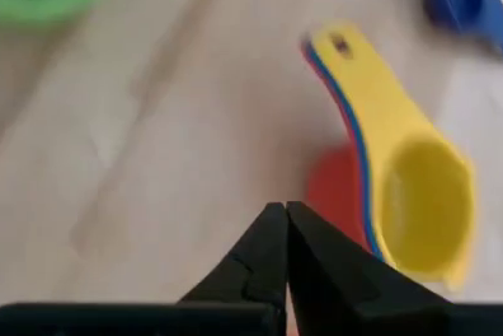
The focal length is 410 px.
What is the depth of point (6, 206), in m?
0.167
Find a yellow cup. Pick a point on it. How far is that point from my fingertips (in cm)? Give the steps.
Where the fingertips would meet: pixel (282, 216), depth ~ 10.9 cm
Yellow cup: pixel (415, 178), depth ~ 22.3 cm
Ahead = object depth - fingertip depth = 22.3 - 10.9 = 11.4 cm
Right of the fingertips ~ 8.4 cm
Down from the fingertips ~ -0.1 cm
Straight-line distance = sqrt(ahead**2 + right**2 + down**2) = sqrt(11.4**2 + 8.4**2 + (-0.1)**2) = 14.2 cm
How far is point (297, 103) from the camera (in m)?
0.241
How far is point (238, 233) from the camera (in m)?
0.216
